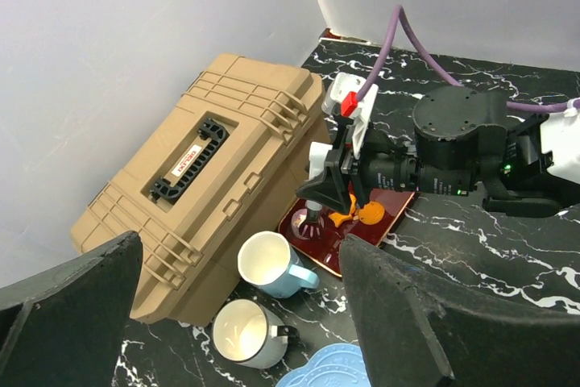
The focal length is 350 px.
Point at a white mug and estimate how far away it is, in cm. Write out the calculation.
Position in the image: (252, 334)
Edge pixels: (217, 313), (281, 357)
Size in the image = sqrt((281 - 217)^2 + (357 - 313)^2) = 78 px
Physical size: about 11.5 cm
Distance from the camera = focal length * physical size / size in the image = 350 * 11.5 / 78 = 51.6 cm
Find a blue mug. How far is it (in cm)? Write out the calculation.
Position in the image: (271, 268)
Edge pixels: (247, 239), (294, 293)
Size in the image = sqrt((294 - 247)^2 + (293 - 239)^2) = 72 px
Physical size: about 10.8 cm
Distance from the camera = focal length * physical size / size in the image = 350 * 10.8 / 72 = 52.5 cm
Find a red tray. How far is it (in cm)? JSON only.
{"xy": [318, 249], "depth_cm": 59.1}
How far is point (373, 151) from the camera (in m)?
0.384
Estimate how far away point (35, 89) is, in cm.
53.0
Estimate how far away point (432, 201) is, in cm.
55.6
